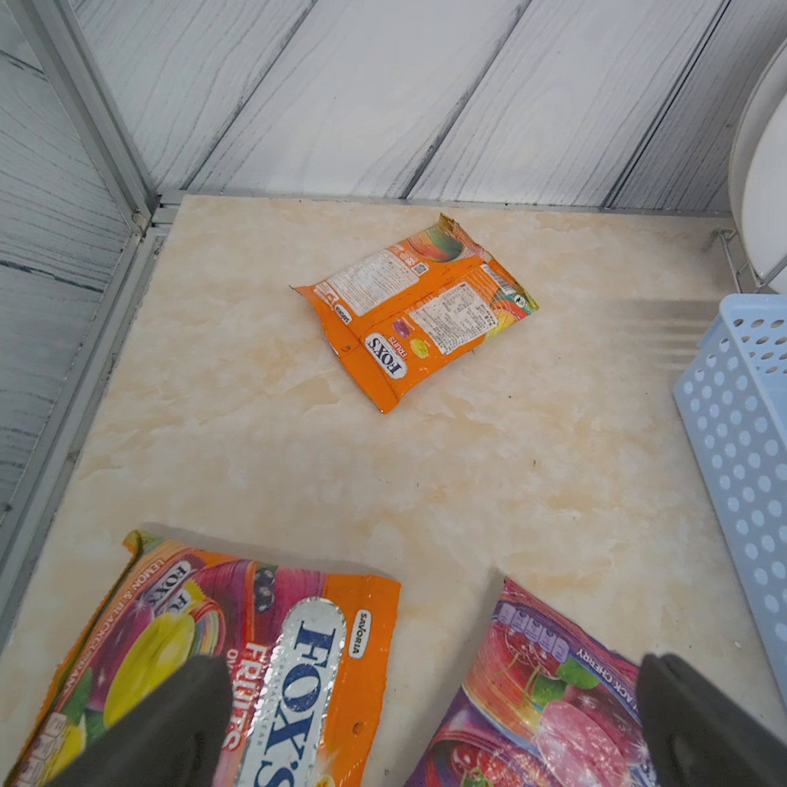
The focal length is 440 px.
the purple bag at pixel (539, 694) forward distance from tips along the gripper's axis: 0.081m
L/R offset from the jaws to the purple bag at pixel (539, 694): 0.062m right
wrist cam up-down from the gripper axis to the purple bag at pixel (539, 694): 0.138m down
